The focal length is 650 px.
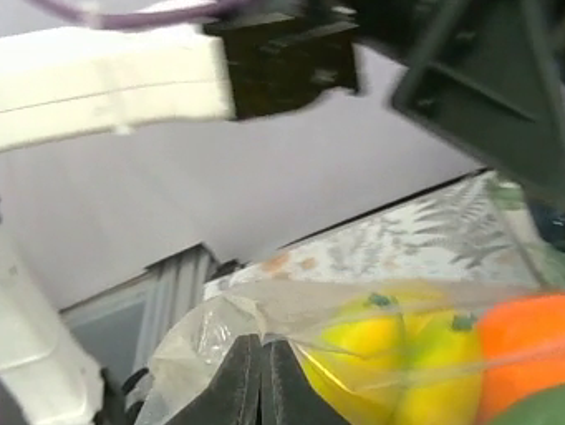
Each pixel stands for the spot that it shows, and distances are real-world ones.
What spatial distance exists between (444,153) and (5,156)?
0.519 m

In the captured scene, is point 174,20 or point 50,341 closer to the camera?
point 174,20

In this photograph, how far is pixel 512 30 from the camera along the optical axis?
0.258 m

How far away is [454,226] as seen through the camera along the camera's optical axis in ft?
2.256

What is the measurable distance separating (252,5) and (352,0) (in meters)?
0.055

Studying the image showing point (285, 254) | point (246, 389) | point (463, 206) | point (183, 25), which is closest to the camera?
point (246, 389)

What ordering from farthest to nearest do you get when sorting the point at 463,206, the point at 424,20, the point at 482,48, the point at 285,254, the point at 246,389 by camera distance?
the point at 285,254 → the point at 463,206 → the point at 424,20 → the point at 482,48 → the point at 246,389

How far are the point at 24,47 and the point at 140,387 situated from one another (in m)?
0.434

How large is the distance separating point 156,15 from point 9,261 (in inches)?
8.29

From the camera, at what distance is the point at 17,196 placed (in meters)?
0.807

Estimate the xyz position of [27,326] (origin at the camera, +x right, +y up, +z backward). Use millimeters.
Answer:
(-188, -84, -470)

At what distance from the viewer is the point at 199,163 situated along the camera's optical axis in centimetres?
78.3

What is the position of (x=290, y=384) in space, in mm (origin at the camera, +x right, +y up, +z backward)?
(1, -28, -105)

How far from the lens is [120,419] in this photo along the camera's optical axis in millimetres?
579

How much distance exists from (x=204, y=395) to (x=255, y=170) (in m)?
0.697

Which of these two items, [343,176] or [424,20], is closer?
[424,20]

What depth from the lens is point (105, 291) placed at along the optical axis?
922mm

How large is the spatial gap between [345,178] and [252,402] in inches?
28.08

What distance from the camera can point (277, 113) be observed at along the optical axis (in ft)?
1.225

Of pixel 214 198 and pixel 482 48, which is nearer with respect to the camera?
pixel 482 48

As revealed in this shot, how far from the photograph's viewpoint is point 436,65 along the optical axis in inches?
10.52

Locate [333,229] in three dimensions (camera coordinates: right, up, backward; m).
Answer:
(0.067, -0.024, -0.856)

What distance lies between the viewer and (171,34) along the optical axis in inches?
13.92
